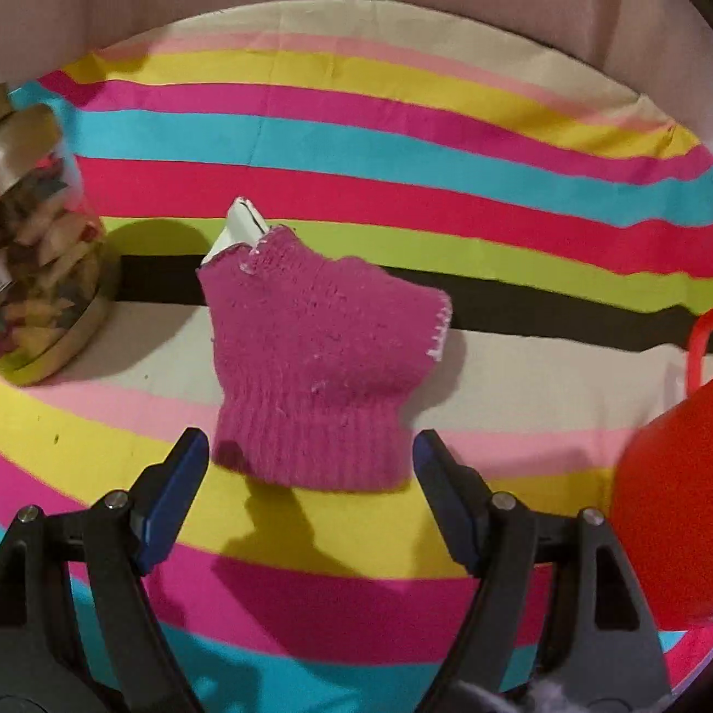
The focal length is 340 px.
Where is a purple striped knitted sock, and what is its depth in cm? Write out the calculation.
Position in the image: (323, 347)
Edge pixels: (274, 482), (333, 260)
Size in the image = sqrt((333 - 274)^2 + (482 - 260)^2) = 230 px
Physical size: about 9.7 cm
Distance from the camera = focal length * physical size / size in the image = 340 * 9.7 / 230 = 14.3 cm
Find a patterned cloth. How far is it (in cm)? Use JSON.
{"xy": [448, 152], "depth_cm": 27.4}
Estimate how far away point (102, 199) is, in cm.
25.8
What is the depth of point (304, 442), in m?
0.133
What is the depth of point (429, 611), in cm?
10.2
